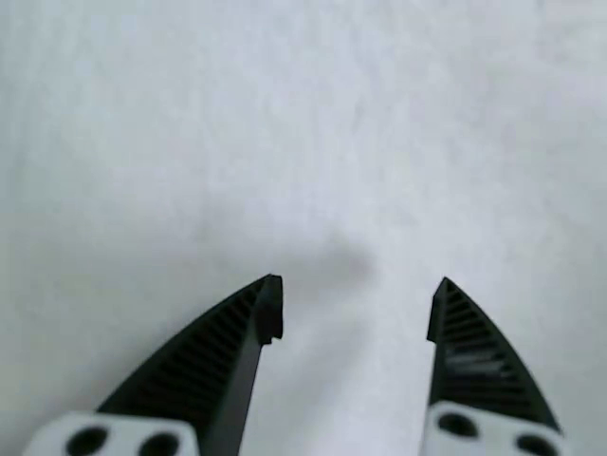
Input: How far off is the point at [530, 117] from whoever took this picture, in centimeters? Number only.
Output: 16.0
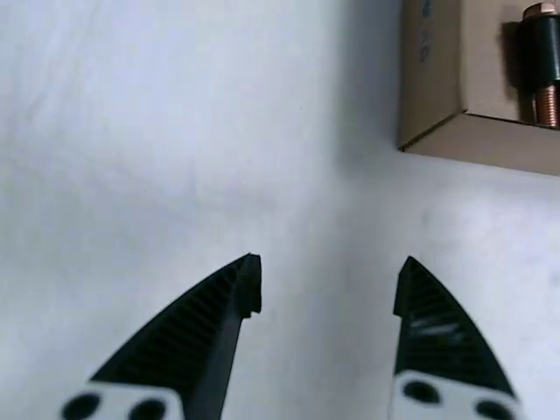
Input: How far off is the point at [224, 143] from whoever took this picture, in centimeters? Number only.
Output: 18.0
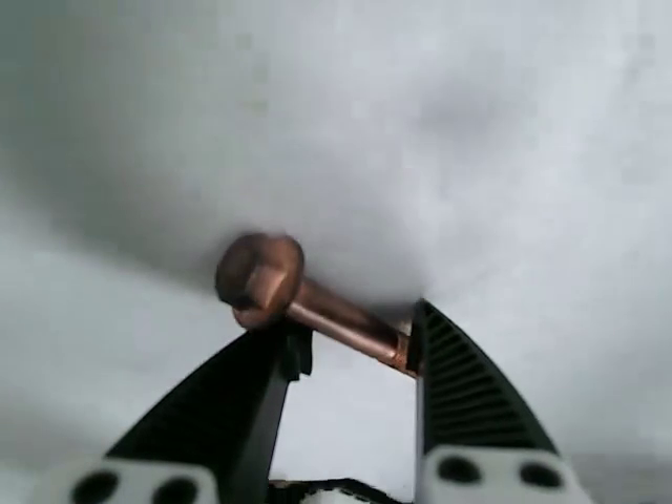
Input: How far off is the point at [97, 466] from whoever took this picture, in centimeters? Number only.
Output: 7.4
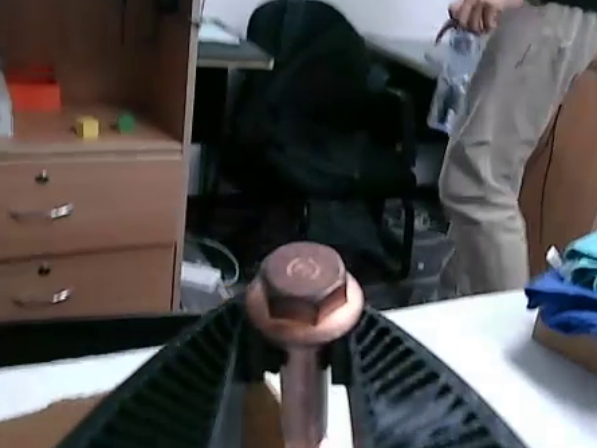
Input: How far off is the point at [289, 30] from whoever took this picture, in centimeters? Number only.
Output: 157.9
